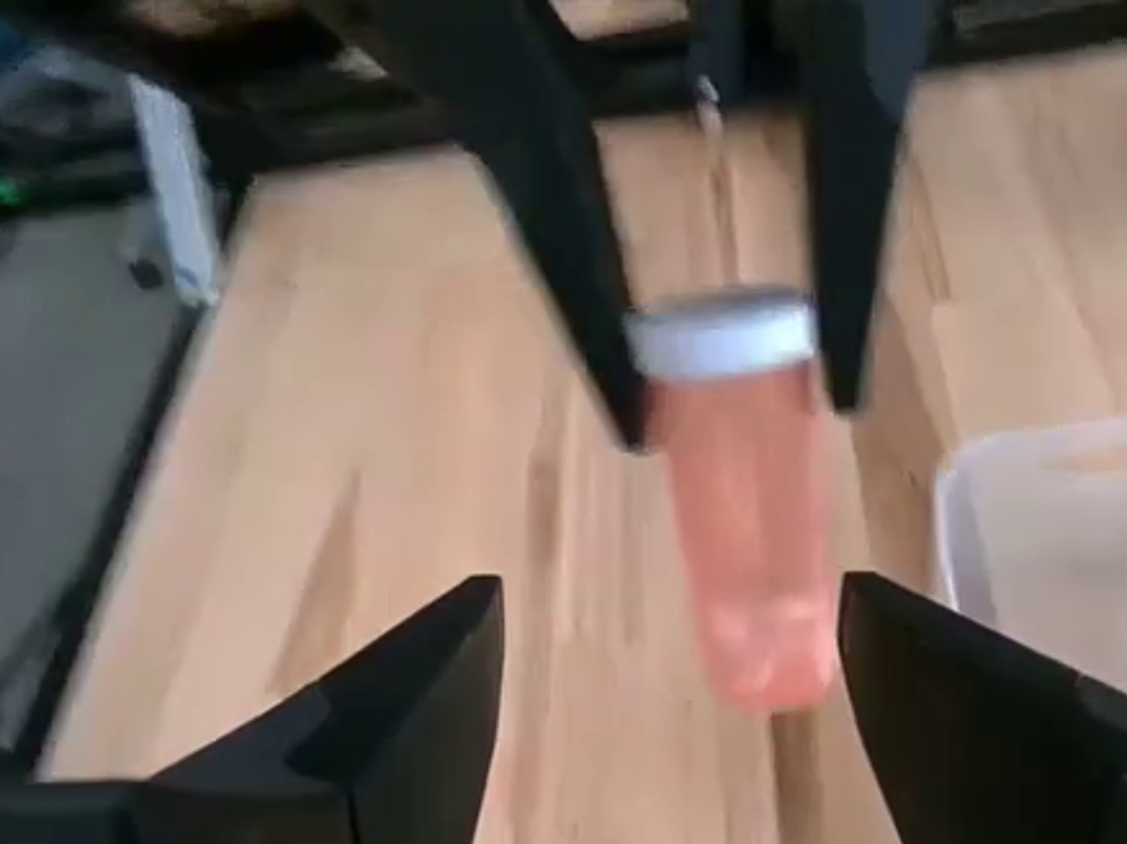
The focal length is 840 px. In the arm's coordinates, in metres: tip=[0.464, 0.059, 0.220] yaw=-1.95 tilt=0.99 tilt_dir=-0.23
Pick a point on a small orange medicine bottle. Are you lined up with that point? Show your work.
Small orange medicine bottle: pixel (750, 503)
Spot straight below the gripper: (707, 677)
Offset right in the image: about 0.010 m
Offset up in the image: about 0.016 m
Image right, in the arm's axes = (cos(yaw), sin(yaw)) = (cos(-1.95), sin(-1.95)) = (-0.370, -0.929)
Image up, in the arm's axes = (-sin(yaw), cos(yaw)) = (0.929, -0.370)
Move = offset right * image right + offset up * image up = 0.010 * (-0.370, -0.929) + 0.016 * (0.929, -0.370) = (0.011, -0.015) m
Goal = tip + move = (0.464, 0.059) + (0.011, -0.015) = (0.475, 0.044) m
Distance to move = sqrt(0.011^2 + (-0.015)^2) = 0.019 m
Lined up (within 0.02 m)? 0.019 < 0.02, so yes
